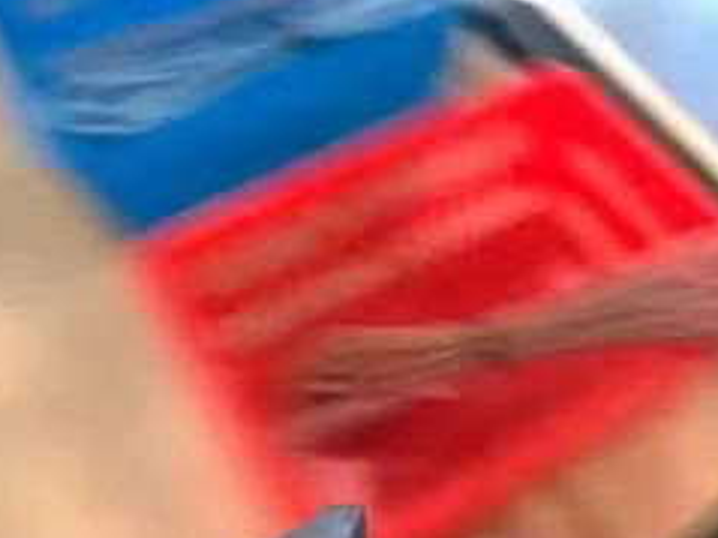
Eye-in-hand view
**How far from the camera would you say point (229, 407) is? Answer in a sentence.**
The depth of point (229, 407) is 9.9 inches.

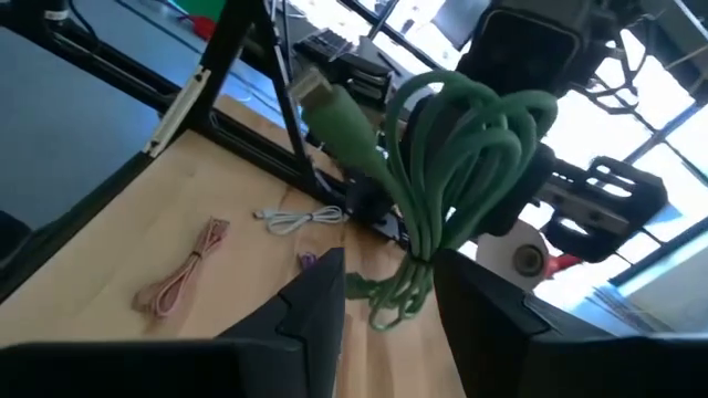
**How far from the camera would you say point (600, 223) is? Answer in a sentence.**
The depth of point (600, 223) is 7.4 inches.

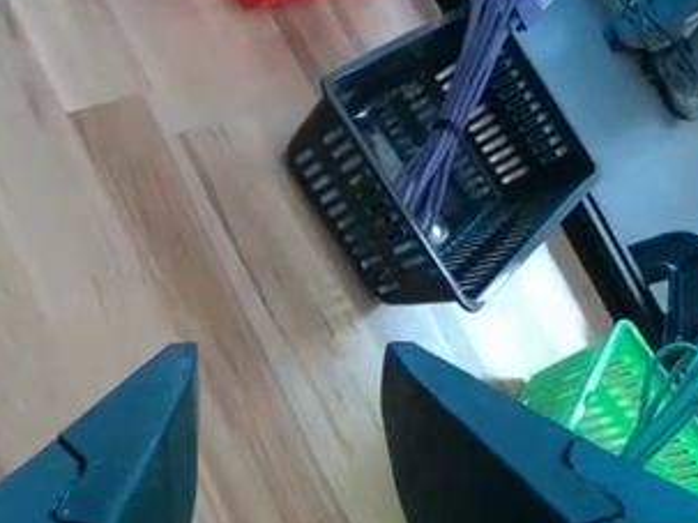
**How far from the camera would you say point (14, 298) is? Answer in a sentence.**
The depth of point (14, 298) is 9.6 inches.

